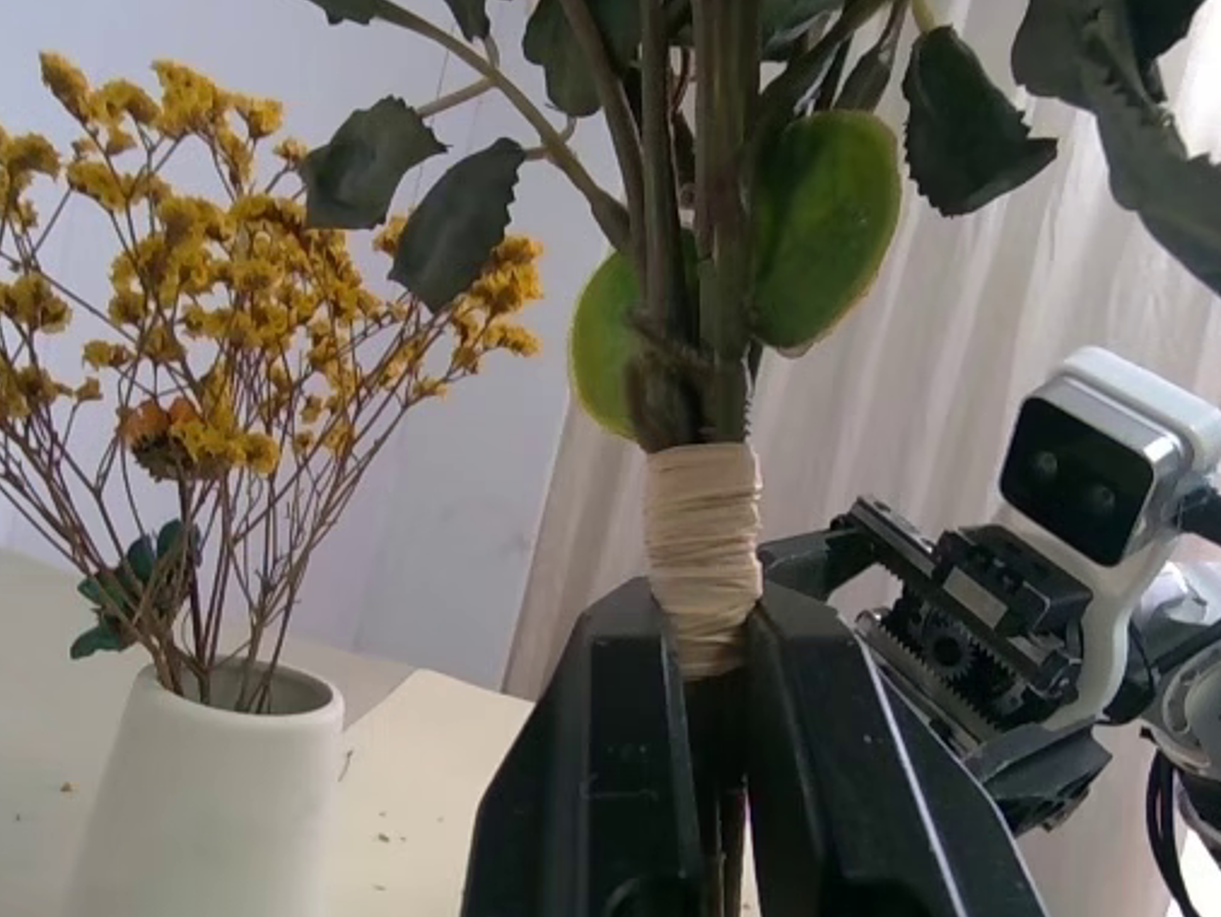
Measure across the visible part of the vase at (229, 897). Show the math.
True span ≈ 6.8 cm
Edges: (72, 881), (321, 907)
Span in the image = sqrt((321 - 72)^2 + (907 - 881)^2) = 250 px
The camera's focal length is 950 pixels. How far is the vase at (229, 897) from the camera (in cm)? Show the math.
Distance = focal length * true span / span in the image = 950 * 6.8 / 250 = 25.8 cm
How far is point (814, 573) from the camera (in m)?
0.27
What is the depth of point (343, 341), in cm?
25.4
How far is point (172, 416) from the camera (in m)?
0.24
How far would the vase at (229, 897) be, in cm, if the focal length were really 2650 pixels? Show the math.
Distance = focal length * true span / span in the image = 2650 * 6.8 / 250 = 72.1 cm
